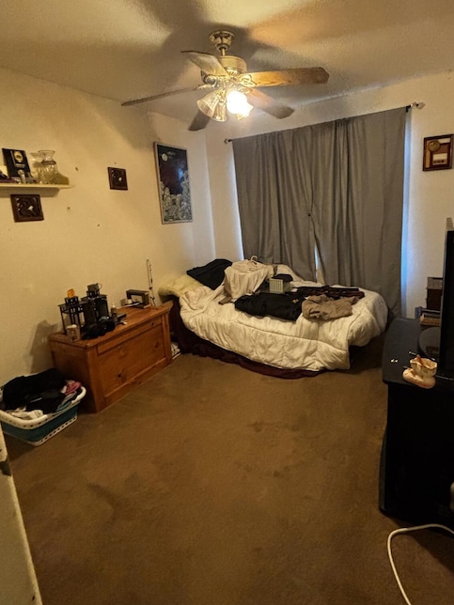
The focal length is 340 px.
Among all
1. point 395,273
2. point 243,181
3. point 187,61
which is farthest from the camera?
point 243,181

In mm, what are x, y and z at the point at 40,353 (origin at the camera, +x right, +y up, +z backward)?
(-1390, -367, -2668)

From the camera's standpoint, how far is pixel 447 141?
2674 millimetres

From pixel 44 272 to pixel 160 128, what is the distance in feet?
6.18

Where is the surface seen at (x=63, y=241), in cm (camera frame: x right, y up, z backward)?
(-128, 49, -270)

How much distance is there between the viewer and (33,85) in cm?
235

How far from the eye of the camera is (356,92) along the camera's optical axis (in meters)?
2.91

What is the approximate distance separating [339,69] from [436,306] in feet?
6.33

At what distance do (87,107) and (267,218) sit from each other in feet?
6.51

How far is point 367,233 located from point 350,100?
129cm

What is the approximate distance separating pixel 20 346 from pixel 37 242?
753mm

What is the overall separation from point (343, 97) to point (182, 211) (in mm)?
2018

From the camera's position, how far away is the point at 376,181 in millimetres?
3001

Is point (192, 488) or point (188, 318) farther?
point (188, 318)

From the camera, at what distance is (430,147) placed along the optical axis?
2.75 meters

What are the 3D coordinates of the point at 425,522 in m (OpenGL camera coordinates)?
(0.86, -0.94, -1.50)

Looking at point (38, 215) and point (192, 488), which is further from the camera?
point (38, 215)

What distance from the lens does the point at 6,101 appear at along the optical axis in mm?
2234

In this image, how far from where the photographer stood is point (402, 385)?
136cm

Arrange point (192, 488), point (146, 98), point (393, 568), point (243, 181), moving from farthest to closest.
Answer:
point (243, 181)
point (146, 98)
point (192, 488)
point (393, 568)

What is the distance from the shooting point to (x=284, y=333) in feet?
9.05

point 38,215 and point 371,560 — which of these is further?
point 38,215

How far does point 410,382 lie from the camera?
1.34 meters
